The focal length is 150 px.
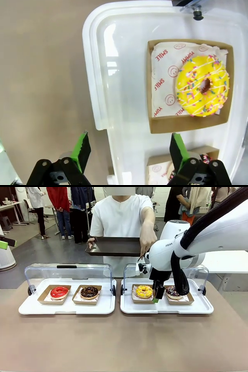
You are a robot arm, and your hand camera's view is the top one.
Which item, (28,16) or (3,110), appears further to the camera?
(3,110)

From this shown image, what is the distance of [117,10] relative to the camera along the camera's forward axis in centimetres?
16.6

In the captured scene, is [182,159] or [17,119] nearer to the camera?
[182,159]

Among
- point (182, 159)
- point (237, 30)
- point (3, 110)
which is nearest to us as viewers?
point (182, 159)

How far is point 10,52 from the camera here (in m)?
0.185

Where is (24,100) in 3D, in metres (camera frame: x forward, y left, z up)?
(0.203, 0.161, -0.013)

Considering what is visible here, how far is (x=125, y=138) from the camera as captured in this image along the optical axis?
21.3cm

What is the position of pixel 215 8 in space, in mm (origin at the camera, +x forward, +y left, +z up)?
(160, -131, 120)

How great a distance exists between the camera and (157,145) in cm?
21.7

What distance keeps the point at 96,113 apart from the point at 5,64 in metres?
0.178

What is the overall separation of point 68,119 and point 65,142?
43mm

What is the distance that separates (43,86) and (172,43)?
19.3cm

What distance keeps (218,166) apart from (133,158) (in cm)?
16.4

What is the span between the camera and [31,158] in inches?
9.08

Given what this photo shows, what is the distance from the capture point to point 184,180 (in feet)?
0.228

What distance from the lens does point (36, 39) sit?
181 mm

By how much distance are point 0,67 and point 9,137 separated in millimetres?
137

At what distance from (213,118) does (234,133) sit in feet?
0.235

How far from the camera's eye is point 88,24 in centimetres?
16.9

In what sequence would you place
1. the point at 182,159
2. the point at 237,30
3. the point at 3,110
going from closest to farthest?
the point at 182,159 < the point at 237,30 < the point at 3,110

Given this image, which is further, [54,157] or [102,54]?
[54,157]

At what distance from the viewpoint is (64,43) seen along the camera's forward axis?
0.598ft

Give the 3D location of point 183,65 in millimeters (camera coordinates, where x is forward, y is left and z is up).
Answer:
(188, -81, 36)
